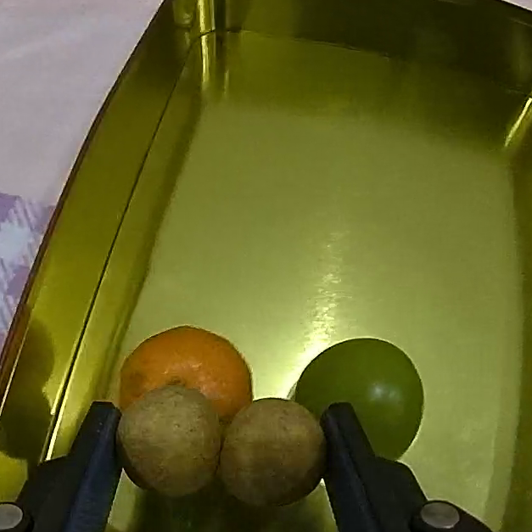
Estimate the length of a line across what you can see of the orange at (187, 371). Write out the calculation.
Physical size ≈ 3.5 cm
Endpoints: (123, 364), (250, 379)
Size in pixels = √((250 − 123)² + (379 − 364)²) = 128 px
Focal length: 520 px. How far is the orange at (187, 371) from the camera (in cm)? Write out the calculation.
Distance = focal length × physical size ÷ size in pixels = 520 × 3.5 ÷ 128 = 14.2 cm
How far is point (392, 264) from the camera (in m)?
0.18
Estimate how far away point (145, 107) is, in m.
0.18
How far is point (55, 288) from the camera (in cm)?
14.1
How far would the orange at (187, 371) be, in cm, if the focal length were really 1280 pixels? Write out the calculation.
Distance = focal length × physical size ÷ size in pixels = 1280 × 3.5 ÷ 128 = 35.0 cm
